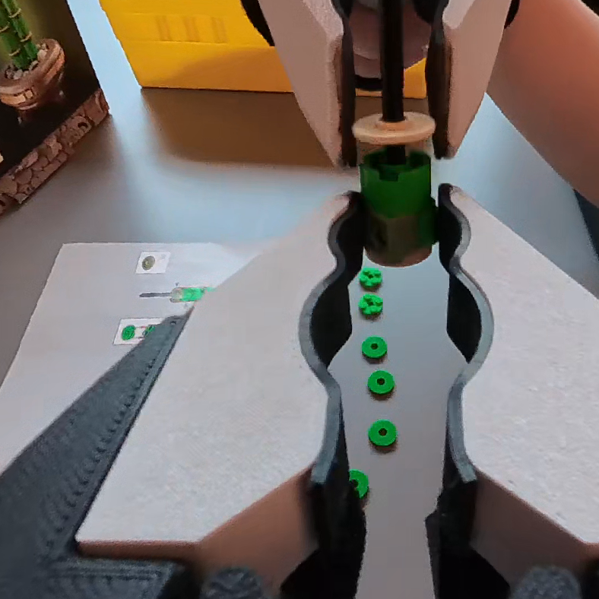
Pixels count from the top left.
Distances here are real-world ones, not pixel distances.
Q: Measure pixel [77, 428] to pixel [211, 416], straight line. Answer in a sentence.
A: The 3D distance between pixel [77, 428] and pixel [211, 416] comes to 0.6 inches.
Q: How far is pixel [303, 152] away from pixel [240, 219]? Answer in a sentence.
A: Pixel [303, 152] and pixel [240, 219] sit about 3.6 inches from each other.
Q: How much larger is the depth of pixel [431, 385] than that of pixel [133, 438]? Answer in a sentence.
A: Depth-wise, pixel [431, 385] exceeds pixel [133, 438] by 11.1 inches.
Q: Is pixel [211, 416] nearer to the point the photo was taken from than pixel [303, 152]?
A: yep
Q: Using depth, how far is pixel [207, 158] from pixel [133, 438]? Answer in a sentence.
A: The 3D distance between pixel [207, 158] and pixel [133, 438] comes to 18.0 inches.
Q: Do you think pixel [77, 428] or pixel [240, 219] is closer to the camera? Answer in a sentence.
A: Between pixel [240, 219] and pixel [77, 428], the nearer to the camera turns out to be pixel [77, 428].
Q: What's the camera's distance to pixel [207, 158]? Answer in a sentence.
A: The picture puts pixel [207, 158] at a depth of 20.3 inches.
